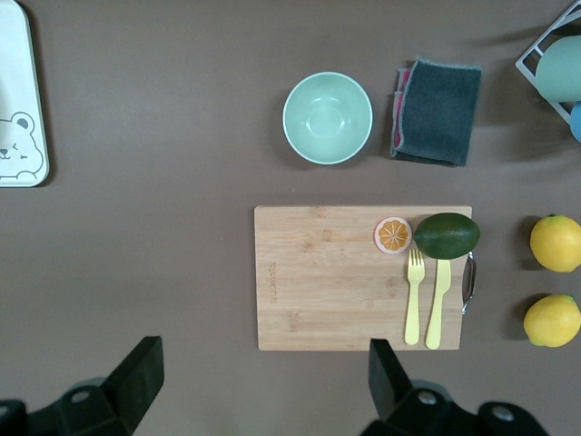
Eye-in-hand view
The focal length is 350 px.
(1) If you want to line up with the orange slice, is it a left or a right move?
Solution: right
(2) If you want to line up with the cutting board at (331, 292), is it a left or a right move?
Solution: right
(3) What's the depth to the orange slice? Roughly is fine. Don't use digits.
Solution: fifty-three centimetres
(4) How far in the gripper's pointing direction does the cutting board lie beyond the fingertips? Roughly is fine. Don't use digits.
Solution: thirty-eight centimetres
